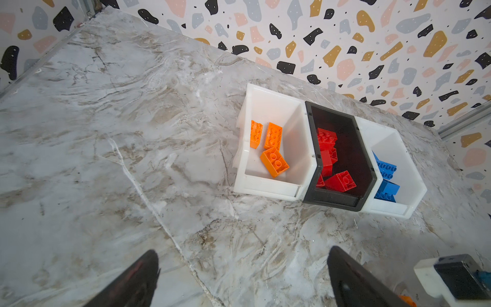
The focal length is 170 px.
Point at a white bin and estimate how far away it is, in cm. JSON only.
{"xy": [268, 106], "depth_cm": 34.5}
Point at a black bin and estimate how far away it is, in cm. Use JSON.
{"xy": [326, 118], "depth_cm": 36.6}
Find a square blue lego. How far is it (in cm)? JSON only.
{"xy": [389, 188], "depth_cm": 33.3}
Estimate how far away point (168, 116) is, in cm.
32.7
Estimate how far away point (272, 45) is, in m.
0.49
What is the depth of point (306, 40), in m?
0.47
